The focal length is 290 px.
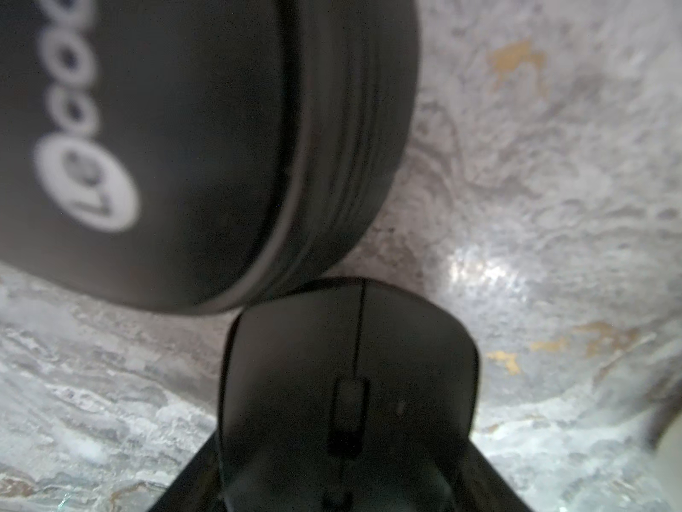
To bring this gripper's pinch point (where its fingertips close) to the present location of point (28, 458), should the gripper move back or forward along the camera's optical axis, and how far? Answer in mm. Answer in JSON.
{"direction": "forward", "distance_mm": 19}

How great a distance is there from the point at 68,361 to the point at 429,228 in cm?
11.0

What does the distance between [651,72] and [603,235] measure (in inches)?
1.12

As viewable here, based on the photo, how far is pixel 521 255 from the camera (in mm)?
66

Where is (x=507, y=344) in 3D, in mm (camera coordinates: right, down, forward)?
(45, 23, 79)

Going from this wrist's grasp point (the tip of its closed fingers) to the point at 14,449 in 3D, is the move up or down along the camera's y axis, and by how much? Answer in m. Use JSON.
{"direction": "down", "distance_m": 0.021}

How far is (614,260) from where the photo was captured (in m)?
0.066

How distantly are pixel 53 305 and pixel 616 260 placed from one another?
0.455 feet

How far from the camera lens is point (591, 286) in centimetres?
6.9

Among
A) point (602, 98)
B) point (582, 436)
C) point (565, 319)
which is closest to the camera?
point (602, 98)

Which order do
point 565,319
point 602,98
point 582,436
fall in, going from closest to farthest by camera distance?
point 602,98 → point 565,319 → point 582,436

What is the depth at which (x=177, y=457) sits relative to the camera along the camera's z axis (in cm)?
11.0

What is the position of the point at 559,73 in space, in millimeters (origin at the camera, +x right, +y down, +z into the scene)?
(36, -28, 49)

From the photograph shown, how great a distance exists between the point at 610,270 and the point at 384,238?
5.3cm

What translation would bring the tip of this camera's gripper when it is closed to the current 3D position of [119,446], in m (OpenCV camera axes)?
(-0.084, 0.017, 0.013)

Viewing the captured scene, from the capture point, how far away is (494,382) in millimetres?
86

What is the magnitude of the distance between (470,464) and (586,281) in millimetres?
48

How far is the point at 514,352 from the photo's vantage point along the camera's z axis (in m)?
0.080

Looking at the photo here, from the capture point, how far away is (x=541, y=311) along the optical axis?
73 mm

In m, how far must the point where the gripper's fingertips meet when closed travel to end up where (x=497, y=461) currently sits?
0.065

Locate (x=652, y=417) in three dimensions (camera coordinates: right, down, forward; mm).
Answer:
(100, 48, 93)

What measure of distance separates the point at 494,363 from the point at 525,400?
21 millimetres

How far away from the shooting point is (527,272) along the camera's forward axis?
2.66 inches

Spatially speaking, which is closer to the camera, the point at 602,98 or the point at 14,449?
the point at 602,98

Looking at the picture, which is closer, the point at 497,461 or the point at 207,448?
the point at 207,448

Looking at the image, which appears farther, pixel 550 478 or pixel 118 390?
pixel 550 478

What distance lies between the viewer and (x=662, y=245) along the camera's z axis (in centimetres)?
6.4
